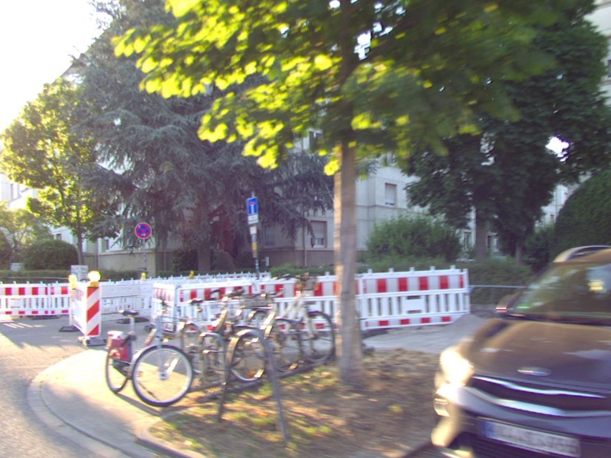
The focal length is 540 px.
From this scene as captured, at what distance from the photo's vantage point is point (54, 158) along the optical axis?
2600 cm

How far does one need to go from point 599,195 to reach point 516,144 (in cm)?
806

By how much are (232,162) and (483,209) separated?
38.6 ft

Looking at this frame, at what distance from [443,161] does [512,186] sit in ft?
5.37

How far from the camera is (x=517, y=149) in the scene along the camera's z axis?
37.7 ft

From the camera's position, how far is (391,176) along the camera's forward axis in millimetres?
39884

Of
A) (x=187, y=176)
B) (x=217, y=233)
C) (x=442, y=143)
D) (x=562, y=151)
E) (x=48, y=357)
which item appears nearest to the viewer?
(x=442, y=143)

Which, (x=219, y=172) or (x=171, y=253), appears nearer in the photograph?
(x=219, y=172)

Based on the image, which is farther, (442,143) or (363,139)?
(442,143)

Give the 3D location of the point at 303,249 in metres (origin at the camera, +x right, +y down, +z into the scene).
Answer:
(-0.09, 1.22, 33.38)

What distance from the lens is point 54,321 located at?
1697 centimetres

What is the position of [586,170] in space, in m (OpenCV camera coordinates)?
(6.43, -1.31, 12.15)

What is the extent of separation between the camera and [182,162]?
23.7 metres

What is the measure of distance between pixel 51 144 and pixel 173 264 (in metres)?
8.18

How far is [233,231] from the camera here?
28170 mm

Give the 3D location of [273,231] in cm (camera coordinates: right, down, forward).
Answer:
(-190, 14, 3418)

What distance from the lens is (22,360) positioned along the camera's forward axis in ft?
31.3

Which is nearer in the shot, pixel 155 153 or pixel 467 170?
pixel 467 170

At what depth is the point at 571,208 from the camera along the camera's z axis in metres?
18.1

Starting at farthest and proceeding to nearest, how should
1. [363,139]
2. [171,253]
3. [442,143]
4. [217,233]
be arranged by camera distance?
[171,253] > [217,233] > [442,143] > [363,139]

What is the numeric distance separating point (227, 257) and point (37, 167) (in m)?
12.2

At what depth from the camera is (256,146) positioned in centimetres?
590

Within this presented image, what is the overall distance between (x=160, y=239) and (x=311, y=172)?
7.96m
